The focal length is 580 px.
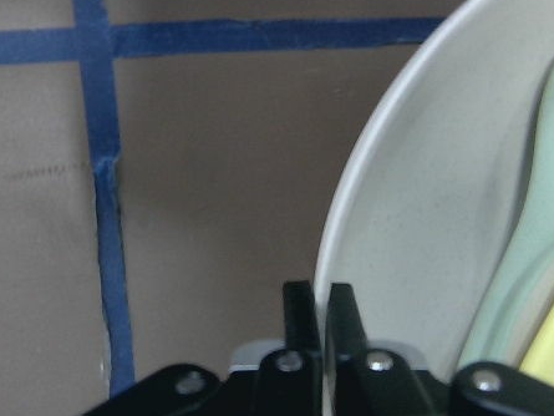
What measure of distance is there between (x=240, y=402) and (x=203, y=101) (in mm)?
115

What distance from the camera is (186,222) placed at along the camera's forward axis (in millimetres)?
203

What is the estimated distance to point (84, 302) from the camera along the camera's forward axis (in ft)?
0.664

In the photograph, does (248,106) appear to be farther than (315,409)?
Yes

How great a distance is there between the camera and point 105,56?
17.9cm

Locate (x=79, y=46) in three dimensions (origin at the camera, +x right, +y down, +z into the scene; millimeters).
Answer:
(-61, -49, 176)

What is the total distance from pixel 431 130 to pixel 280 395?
8.6 centimetres

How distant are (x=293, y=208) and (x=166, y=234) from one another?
4.6 centimetres

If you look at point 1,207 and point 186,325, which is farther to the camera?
point 186,325

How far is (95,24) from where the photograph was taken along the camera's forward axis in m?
0.175

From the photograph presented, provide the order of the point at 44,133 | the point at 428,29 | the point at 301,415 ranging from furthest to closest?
the point at 428,29 > the point at 44,133 > the point at 301,415

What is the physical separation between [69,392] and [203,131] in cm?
10.6

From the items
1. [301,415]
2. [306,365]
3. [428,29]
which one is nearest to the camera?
[301,415]

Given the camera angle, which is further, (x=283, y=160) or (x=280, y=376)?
(x=283, y=160)

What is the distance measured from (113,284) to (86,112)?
0.197 ft

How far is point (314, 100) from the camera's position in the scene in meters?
0.200

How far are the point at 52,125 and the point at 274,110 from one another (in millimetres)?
72

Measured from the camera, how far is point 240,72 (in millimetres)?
191

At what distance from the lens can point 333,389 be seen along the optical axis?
13.1 cm

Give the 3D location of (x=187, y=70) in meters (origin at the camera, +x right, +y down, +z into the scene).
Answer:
(-0.029, -0.045, 0.187)

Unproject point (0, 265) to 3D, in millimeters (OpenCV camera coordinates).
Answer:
(-90, 19, 191)

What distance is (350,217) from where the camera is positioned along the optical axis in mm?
153

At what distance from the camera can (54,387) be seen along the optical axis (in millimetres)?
209
